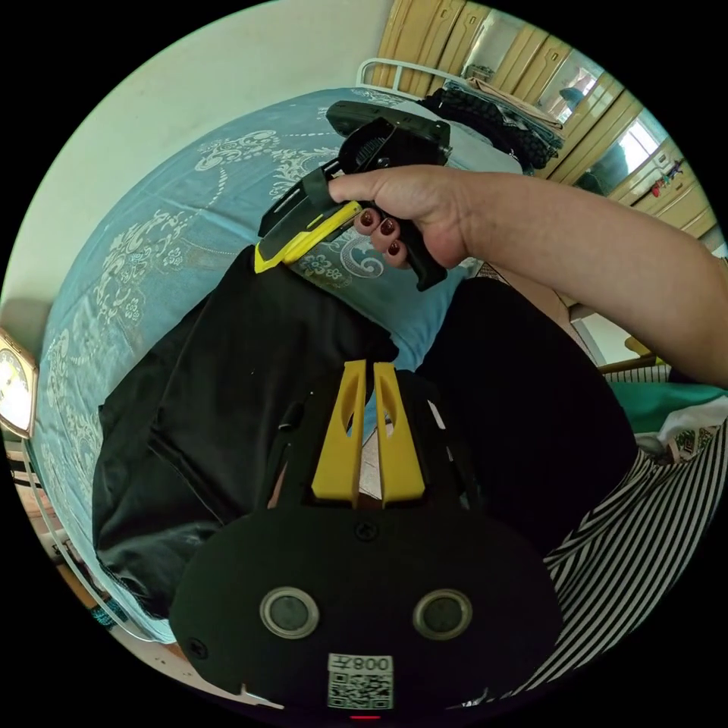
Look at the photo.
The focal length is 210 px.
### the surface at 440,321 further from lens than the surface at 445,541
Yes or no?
Yes

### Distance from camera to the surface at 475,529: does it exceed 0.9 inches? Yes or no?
Yes

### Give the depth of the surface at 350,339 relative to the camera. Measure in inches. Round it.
8

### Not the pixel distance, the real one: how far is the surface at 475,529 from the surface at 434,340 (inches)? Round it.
9

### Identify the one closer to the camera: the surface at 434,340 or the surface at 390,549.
surface at 390,549

